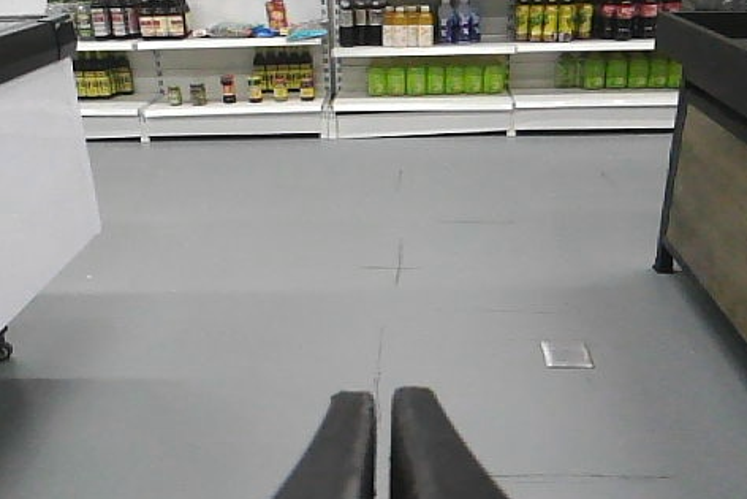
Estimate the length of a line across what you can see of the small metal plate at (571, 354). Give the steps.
Physical size ≈ 11.3 cm
Endpoints: (543, 354), (589, 354)
Size in the image = 589 - 543 = 46 px
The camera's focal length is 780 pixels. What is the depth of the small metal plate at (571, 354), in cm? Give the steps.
Depth = focal length * physical size / size in the image = 780 * 11.3 / 46 = 191.6 cm
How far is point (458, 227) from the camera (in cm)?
279.7
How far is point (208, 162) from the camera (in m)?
3.632
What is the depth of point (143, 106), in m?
4.009
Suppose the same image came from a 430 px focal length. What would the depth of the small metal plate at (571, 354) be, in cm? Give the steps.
Depth = focal length * physical size / size in the image = 430 * 11.3 / 46 = 105.6 cm
